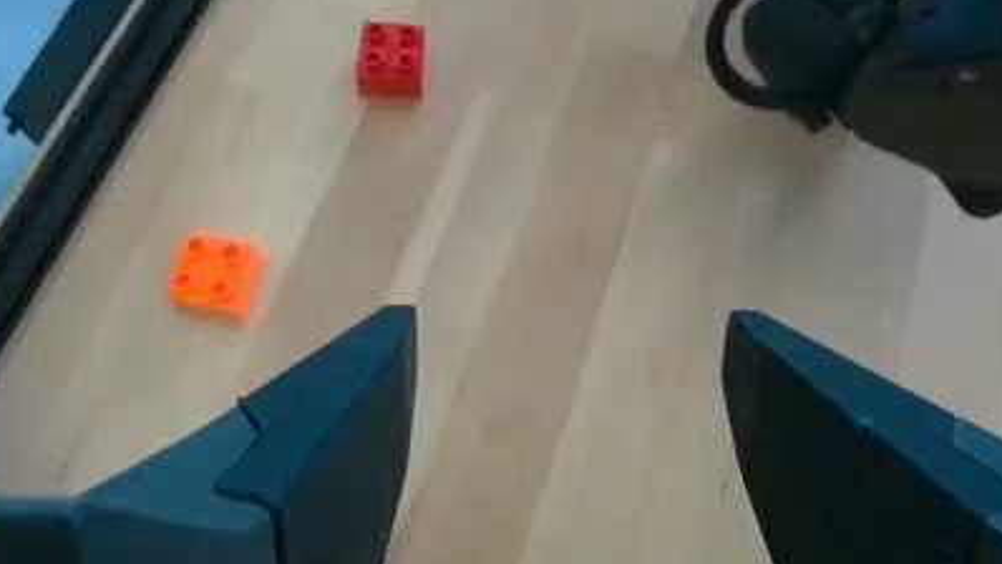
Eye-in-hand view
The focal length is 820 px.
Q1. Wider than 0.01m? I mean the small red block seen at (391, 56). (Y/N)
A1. Y

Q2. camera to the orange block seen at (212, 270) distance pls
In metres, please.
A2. That's 0.359m.

